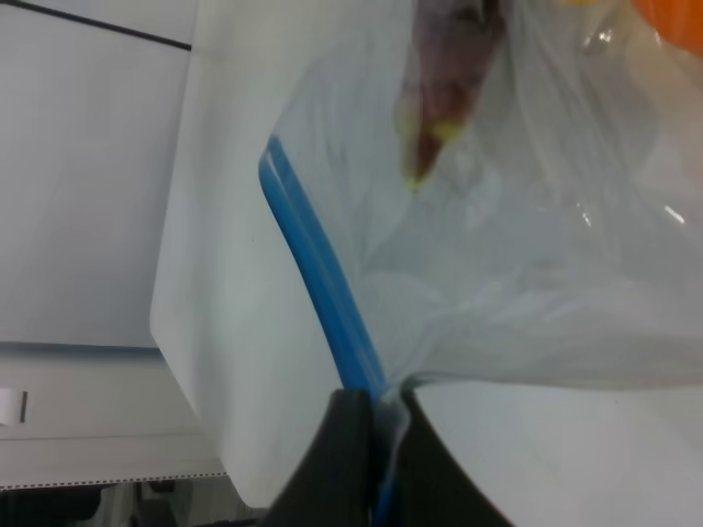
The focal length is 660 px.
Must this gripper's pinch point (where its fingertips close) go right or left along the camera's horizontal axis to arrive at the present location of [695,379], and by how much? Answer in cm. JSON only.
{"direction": "right", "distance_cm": 10.4}

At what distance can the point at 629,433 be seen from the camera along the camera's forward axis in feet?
0.35

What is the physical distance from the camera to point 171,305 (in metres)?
0.75

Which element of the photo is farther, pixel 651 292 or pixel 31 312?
pixel 31 312

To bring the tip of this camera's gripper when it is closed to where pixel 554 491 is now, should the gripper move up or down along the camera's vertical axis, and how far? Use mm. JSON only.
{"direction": "down", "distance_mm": 53}

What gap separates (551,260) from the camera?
0.875ft

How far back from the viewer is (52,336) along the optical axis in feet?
2.65

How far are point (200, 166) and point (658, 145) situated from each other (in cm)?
54.8

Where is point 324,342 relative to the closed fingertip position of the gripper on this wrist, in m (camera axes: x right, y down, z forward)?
(-0.020, 0.016, 0.299)

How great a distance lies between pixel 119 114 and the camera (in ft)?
2.53

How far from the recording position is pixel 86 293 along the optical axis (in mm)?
806

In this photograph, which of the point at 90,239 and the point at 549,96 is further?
the point at 90,239

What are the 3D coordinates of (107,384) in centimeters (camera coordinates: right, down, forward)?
(-35.0, 16.9, 96.3)

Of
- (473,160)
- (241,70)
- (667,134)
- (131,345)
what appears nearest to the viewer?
(667,134)

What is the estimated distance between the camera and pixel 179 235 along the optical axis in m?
0.75

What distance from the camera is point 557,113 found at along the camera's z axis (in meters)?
0.28

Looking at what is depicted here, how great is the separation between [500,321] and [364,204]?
140 mm

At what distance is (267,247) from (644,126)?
1.083 feet

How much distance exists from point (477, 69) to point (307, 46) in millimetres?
210

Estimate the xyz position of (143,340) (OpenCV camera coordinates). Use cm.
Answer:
(-26.3, 9.4, 85.1)

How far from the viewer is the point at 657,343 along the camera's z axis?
22.3 centimetres

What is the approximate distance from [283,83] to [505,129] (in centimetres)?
26.8

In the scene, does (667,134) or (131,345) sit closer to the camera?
(667,134)

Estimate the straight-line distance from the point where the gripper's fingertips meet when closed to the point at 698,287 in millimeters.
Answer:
144

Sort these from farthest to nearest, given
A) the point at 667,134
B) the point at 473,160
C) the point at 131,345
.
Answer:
the point at 131,345
the point at 473,160
the point at 667,134

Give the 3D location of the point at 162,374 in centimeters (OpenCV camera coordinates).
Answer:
(-27.8, 15.9, 98.7)

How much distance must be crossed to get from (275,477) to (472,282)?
0.24 metres
